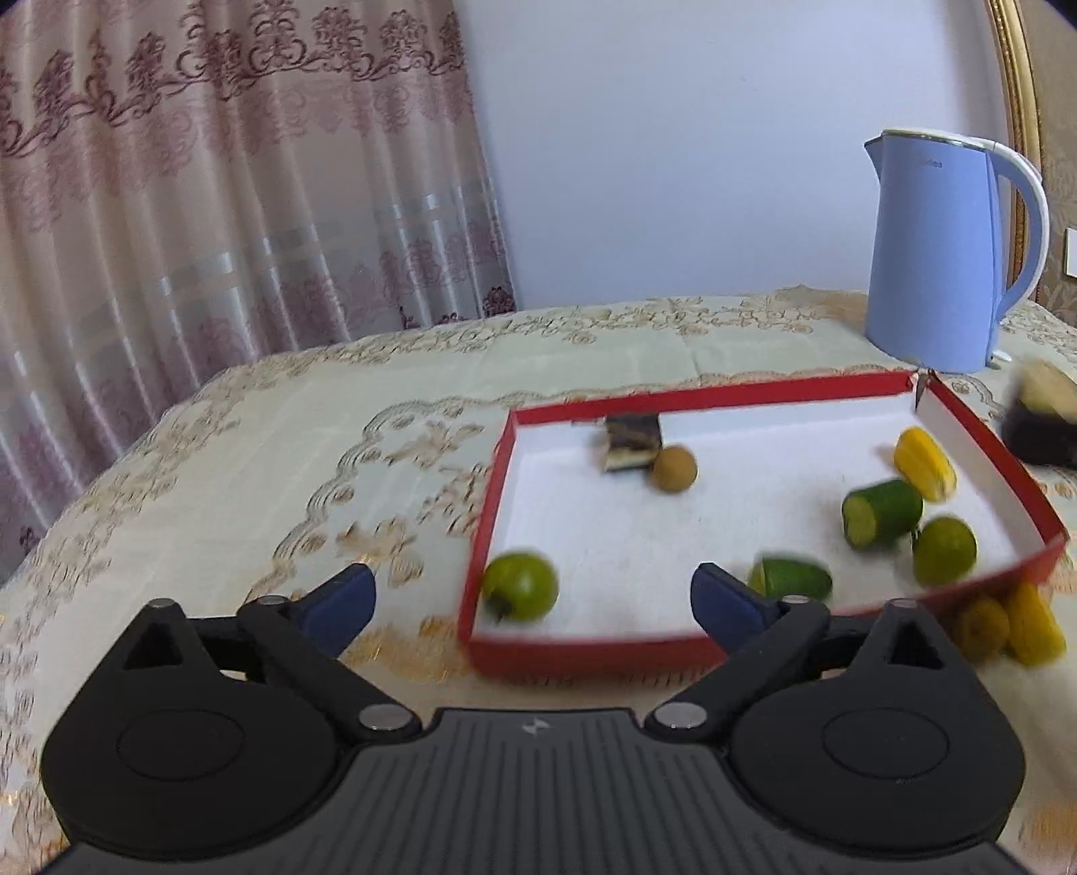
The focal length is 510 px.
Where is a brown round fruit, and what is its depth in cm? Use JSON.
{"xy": [674, 470], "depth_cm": 27.9}
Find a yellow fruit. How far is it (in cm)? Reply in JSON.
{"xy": [924, 463], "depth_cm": 23.6}
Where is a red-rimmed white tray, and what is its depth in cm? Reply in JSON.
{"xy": [775, 394], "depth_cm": 31.9}
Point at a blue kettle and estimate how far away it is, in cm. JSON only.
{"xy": [940, 260], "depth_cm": 32.5}
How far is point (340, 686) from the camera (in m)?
0.068
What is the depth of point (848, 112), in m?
0.766
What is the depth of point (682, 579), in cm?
23.5
